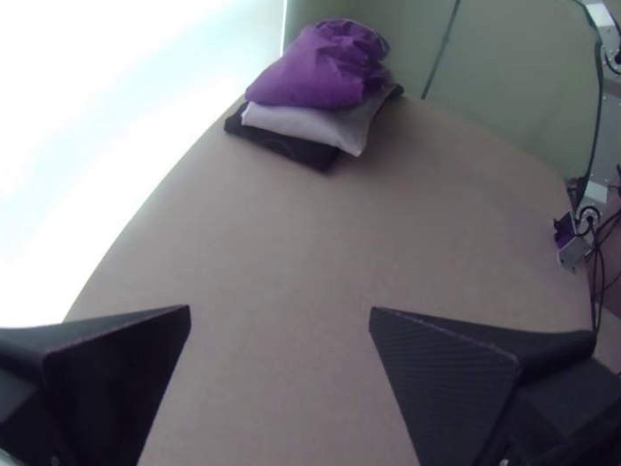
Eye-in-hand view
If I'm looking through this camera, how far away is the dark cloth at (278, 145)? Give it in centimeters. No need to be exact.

42

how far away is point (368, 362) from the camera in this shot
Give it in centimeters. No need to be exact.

29

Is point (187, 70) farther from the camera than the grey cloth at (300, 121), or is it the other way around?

point (187, 70)

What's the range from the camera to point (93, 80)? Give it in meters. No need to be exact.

0.30

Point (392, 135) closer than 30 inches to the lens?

Yes

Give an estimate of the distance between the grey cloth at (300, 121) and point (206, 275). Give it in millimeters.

235

